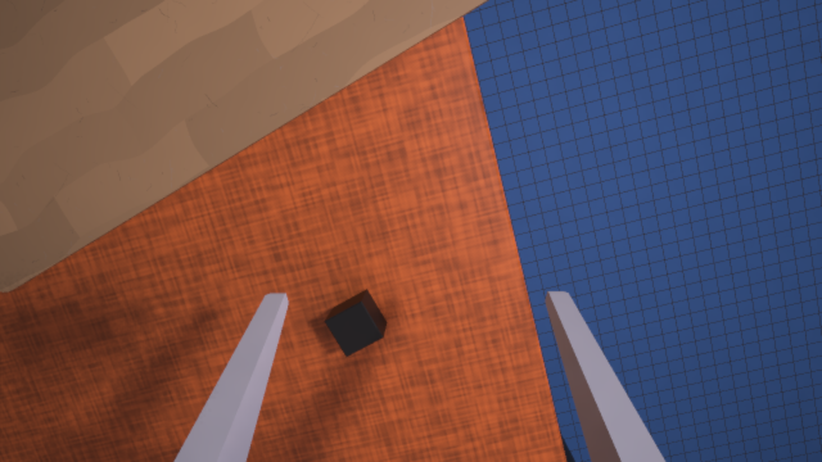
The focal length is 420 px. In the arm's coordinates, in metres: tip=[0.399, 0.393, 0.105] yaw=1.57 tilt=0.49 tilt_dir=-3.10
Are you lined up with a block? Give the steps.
Block: pixel (356, 322)
Going straight down, the gripper lands at: (419, 243)
Gap right in the picture: about -0.034 m
Gap up in the picture: about -0.038 m
Picture right, in the arm's axes = (cos(yaw), sin(yaw)) = (cos(1.57), sin(1.57)) = (0.001, 1.000)
Picture up, in the arm's axes = (-sin(yaw), cos(yaw)) = (-1.000, 0.001)
Move = gap right * picture right + gap up * picture up = -0.034 * (0.001, 1.000) + (-0.038) * (-1.000, 0.001) = (0.038, -0.034) m
Goal = tip + move = (0.399, 0.393) + (0.038, -0.034) = (0.437, 0.359) m
Length of the move = sqrt(0.038^2 + (-0.034)^2) = 0.051 m
Lined up (within 0.02 m)? 0.051 >= 0.02, so no
